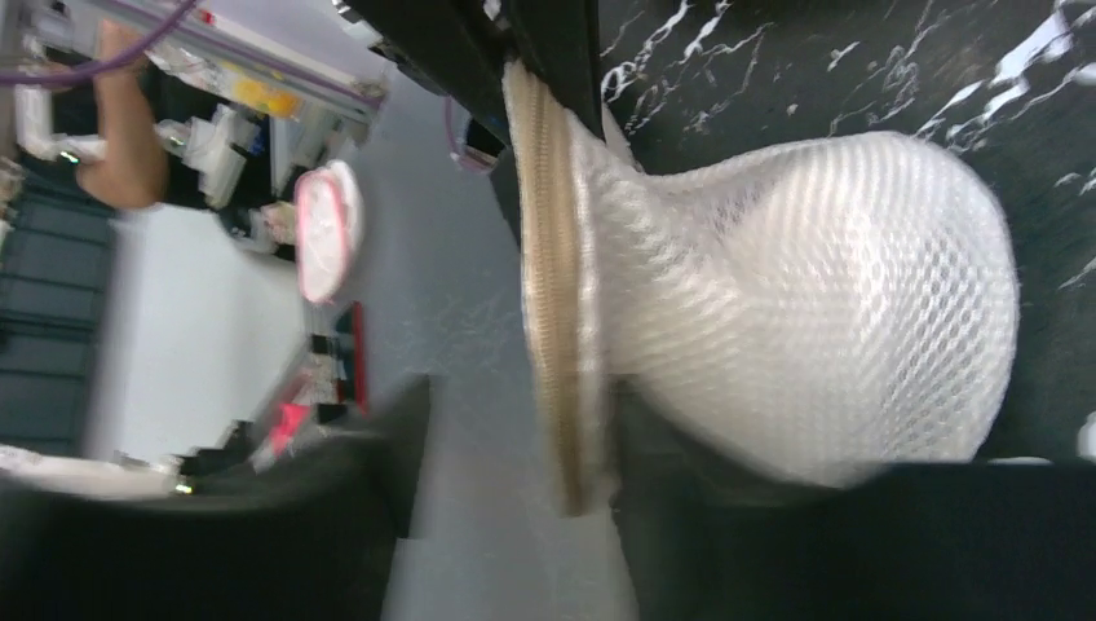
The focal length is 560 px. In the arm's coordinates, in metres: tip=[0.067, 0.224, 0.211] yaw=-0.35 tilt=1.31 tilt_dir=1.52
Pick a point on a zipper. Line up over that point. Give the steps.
Zipper: pixel (538, 115)
Where the gripper would land: (826, 429)
Offset right in the image ≈ 0.036 m, after correcting for the viewing angle (in raw pixels, the point is left of the landing spot)
Offset up in the image ≈ 0.050 m
Image right, in the arm's axes = (cos(yaw), sin(yaw)) = (cos(-0.35), sin(-0.35)) = (0.939, -0.343)
Image up, in the arm's axes = (-sin(yaw), cos(yaw)) = (0.343, 0.939)
Move = offset right * image right + offset up * image up = 0.036 * (0.939, -0.343) + 0.050 * (0.343, 0.939) = (0.051, 0.035) m
Goal = tip + move = (0.067, 0.224) + (0.051, 0.035) = (0.118, 0.259) m
Length of the move = sqrt(0.051^2 + 0.035^2) = 0.062 m
Lined up before the move (within 0.02 m)? 0.062 >= 0.02, so no
